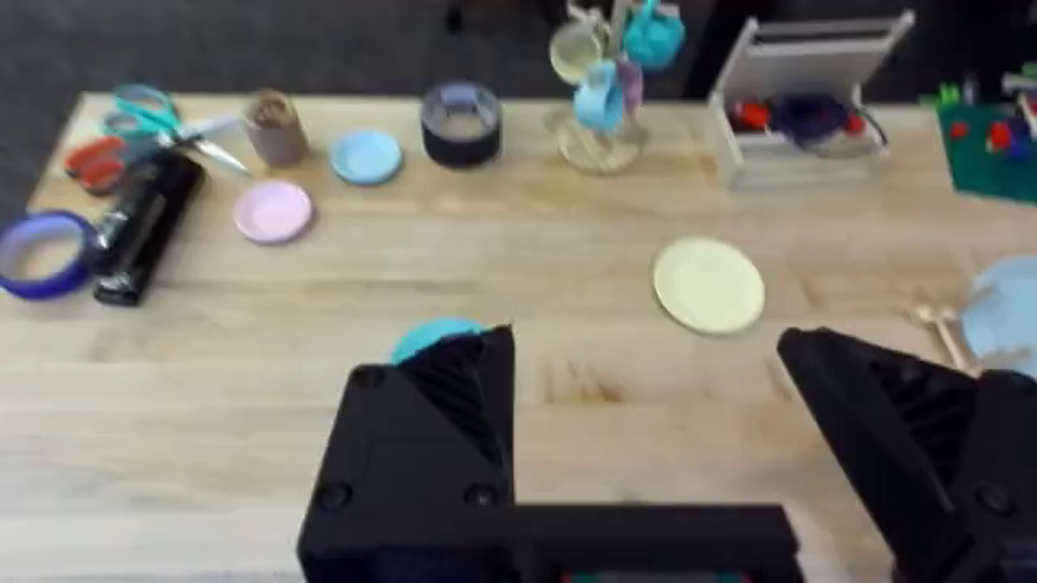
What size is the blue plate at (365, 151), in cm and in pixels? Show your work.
Actual span ≈ 8.0 cm
Edge pixels: (331, 157), (401, 157)
Apparent span = 401 - 331 = 70 px
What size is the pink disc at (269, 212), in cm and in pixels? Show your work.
Actual span ≈ 8.1 cm
Edge pixels: (235, 212), (311, 212)
Apparent span = 311 - 235 = 76 px
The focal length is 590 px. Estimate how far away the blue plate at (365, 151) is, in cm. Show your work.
Distance = focal length × actual span / apparent span = 590 × 8.0 / 70 = 67.4 cm
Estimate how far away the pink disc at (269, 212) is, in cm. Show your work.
Distance = focal length × actual span / apparent span = 590 × 8.1 / 76 = 62.9 cm
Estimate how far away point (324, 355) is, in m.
0.57
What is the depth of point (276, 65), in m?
1.93
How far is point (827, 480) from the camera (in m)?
0.53
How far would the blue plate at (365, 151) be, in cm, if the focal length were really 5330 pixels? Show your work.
Distance = focal length × actual span / apparent span = 5330 × 8.0 / 70 = 609.1 cm
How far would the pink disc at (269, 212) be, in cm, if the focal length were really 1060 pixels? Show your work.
Distance = focal length × actual span / apparent span = 1060 × 8.1 / 76 = 113.0 cm
